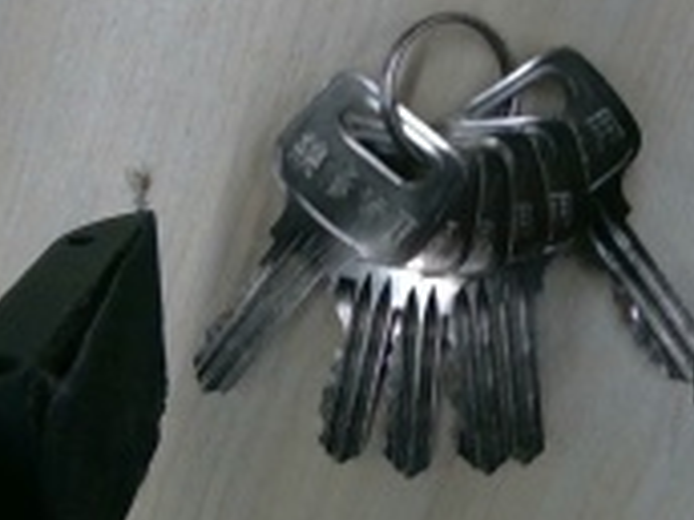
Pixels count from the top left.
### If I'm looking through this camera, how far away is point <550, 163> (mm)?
115 millimetres from the camera.

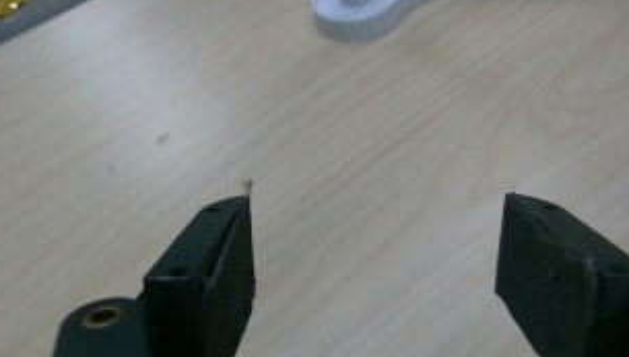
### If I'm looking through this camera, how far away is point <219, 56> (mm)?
310 millimetres from the camera.

